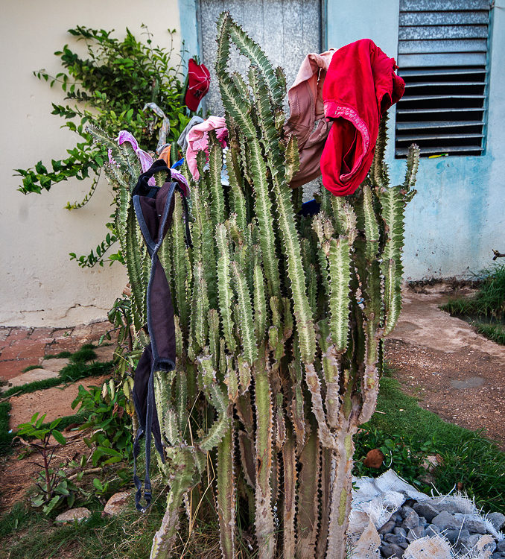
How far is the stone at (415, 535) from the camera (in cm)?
217.6
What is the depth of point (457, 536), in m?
2.145
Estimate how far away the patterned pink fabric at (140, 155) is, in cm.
207.0
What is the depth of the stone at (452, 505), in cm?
234.2
